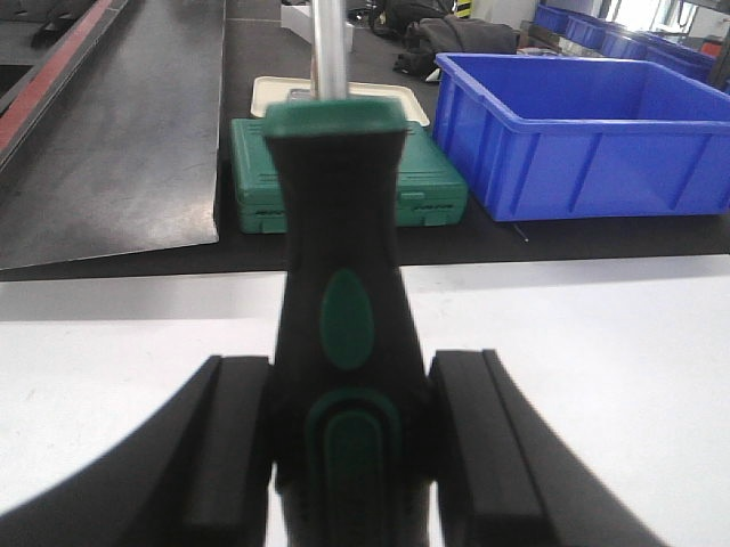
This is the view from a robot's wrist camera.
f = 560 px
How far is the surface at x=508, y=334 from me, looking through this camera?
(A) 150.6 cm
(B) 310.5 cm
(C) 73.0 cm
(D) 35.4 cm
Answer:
(C)
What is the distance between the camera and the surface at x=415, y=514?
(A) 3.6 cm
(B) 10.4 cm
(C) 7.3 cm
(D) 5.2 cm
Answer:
(B)
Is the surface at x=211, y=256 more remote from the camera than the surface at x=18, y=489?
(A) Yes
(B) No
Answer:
(A)
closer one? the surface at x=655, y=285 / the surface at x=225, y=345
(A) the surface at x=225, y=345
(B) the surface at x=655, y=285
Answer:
(A)
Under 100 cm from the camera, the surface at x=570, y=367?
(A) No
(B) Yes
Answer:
(B)
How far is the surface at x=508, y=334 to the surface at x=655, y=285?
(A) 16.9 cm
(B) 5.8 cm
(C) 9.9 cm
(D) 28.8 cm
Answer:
(D)
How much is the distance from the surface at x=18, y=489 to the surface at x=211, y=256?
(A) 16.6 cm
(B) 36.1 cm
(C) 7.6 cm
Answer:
(B)
